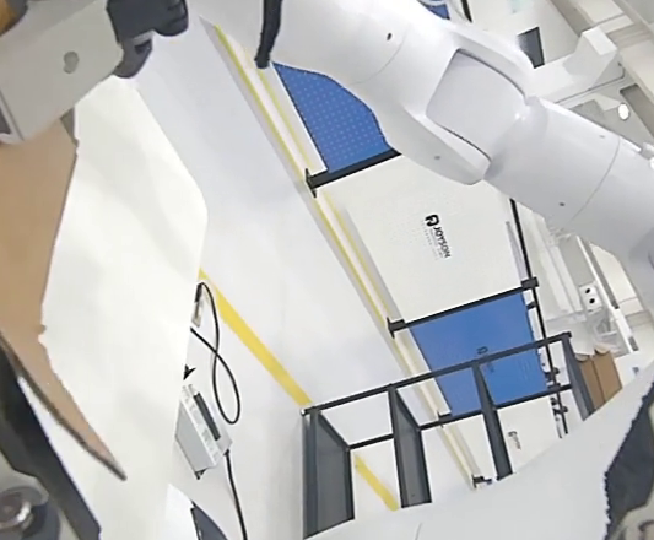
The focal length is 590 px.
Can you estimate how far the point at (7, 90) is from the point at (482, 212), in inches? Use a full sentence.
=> distance from the point at (482, 212) to the point at (7, 90) is roughly 144 in
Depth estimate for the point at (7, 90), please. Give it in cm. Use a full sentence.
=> Looking through the camera, the point at (7, 90) is about 15 cm away.
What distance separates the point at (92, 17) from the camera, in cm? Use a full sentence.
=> Looking through the camera, the point at (92, 17) is about 16 cm away.
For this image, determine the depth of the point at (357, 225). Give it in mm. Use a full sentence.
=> Relative to the camera, the point at (357, 225) sits at a depth of 3759 mm.
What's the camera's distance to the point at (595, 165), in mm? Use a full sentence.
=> Seen from the camera, the point at (595, 165) lies at a depth of 496 mm.
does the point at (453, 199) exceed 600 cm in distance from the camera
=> No.
